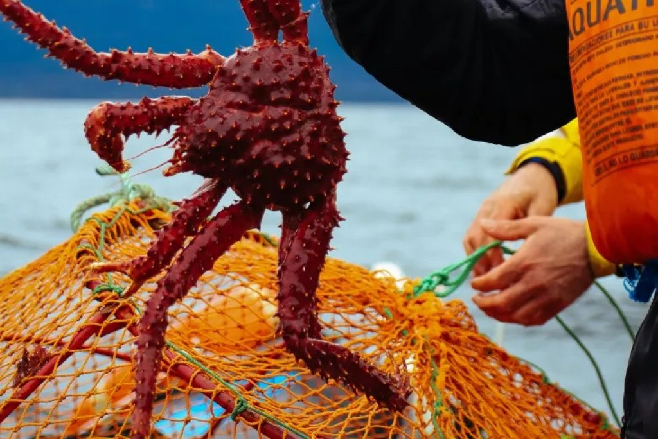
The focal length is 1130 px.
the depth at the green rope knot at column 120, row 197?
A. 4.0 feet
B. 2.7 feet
A.
